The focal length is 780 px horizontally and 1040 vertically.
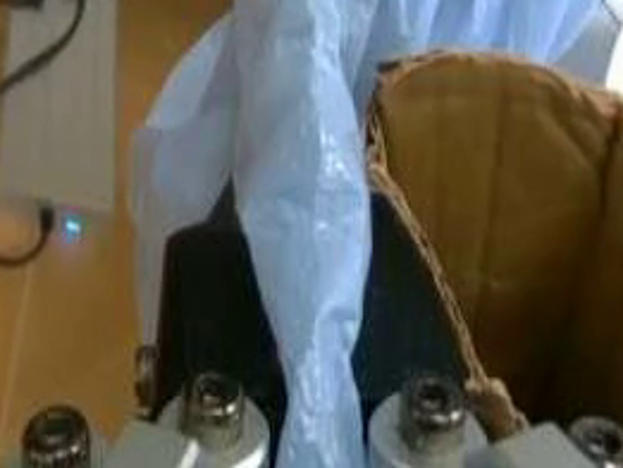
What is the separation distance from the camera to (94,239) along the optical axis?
913 millimetres

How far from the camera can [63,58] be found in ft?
3.05

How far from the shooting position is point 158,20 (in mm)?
1085

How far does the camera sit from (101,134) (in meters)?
0.93

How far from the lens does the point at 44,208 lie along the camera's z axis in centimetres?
88.5

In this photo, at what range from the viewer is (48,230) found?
88.4 centimetres
